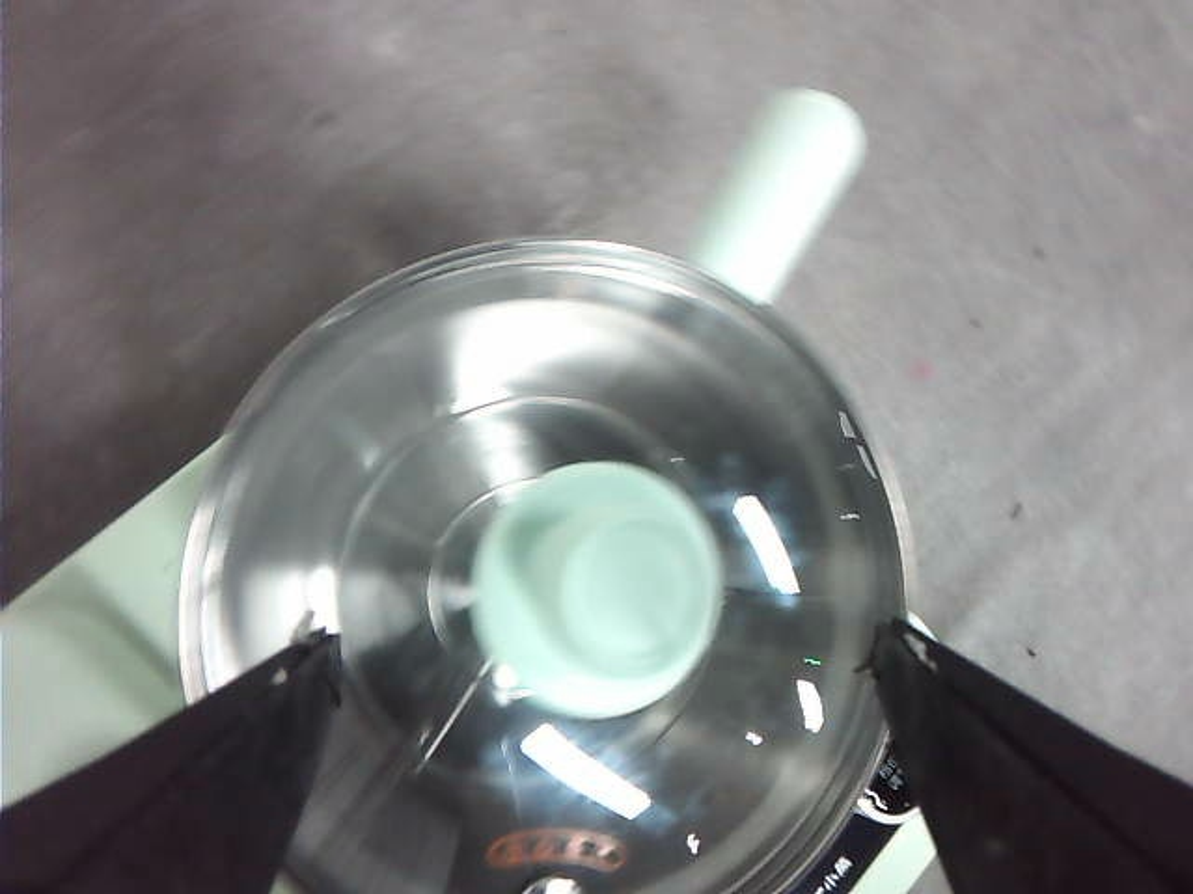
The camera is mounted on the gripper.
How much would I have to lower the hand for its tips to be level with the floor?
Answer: Around 204 millimetres.
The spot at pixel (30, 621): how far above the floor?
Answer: Around 82 millimetres.
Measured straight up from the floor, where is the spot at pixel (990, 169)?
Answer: Around 0 millimetres.
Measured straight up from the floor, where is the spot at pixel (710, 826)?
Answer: Around 134 millimetres.
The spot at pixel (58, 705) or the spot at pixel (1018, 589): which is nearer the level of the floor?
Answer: The spot at pixel (1018, 589).
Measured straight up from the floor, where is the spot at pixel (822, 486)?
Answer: Around 146 millimetres.
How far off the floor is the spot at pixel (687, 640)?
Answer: Around 184 millimetres.
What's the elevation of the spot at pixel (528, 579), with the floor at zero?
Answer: Around 173 millimetres.
